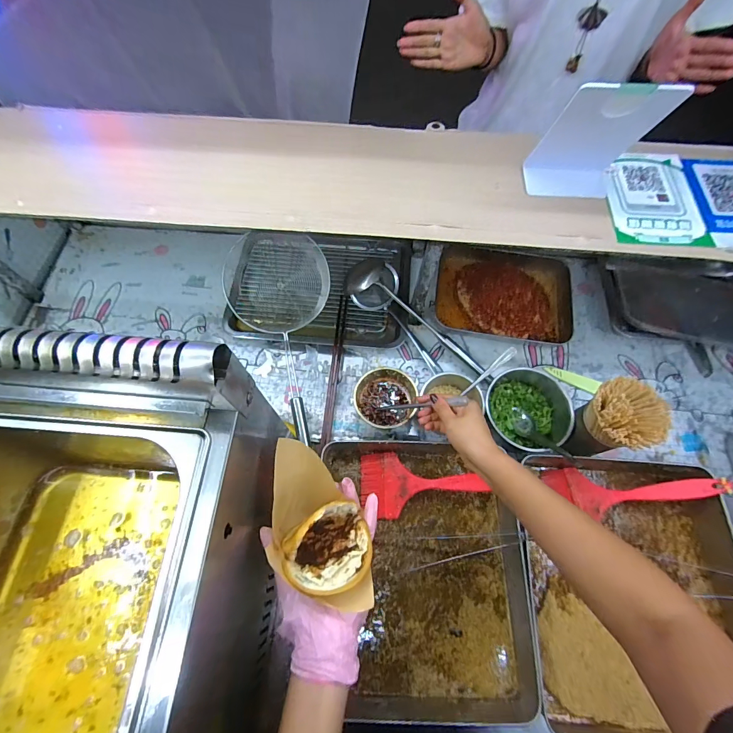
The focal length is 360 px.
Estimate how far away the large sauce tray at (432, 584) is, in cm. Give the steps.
Opposite edges: (419, 441), (446, 726)
True span ≈ 41.4 cm
Span in the image = √((446 - 419)² + (726 - 441)²) = 286 px
Distance from the camera = focal length × true span / span in the image = 360 × 41.4 / 286 = 52.1 cm
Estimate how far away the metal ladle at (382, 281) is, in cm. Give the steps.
Opposite edges: (370, 257), (477, 375)
True span ≈ 29.4 cm
Span in the image = √((477 - 370)² + (375 - 257)²) = 159 px
Distance from the camera = focal length × true span / span in the image = 360 × 29.4 / 159 = 66.6 cm
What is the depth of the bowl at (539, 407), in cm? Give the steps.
Opposite edges: (485, 412), (574, 412)
True span ≈ 14.6 cm
Span in the image = 574 - 485 = 89 px
Distance from the camera = focal length × true span / span in the image = 360 × 14.6 / 89 = 59.1 cm
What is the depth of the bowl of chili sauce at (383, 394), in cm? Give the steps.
Opposite edges: (352, 396), (417, 396)
True span ≈ 10.9 cm
Span in the image = 417 - 352 = 65 px
Distance from the camera = focal length × true span / span in the image = 360 × 10.9 / 65 = 60.4 cm
